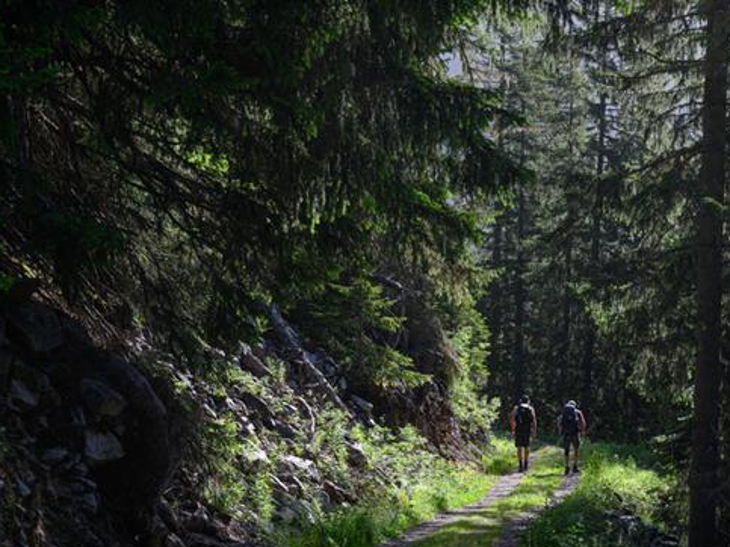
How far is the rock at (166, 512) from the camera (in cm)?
798.8
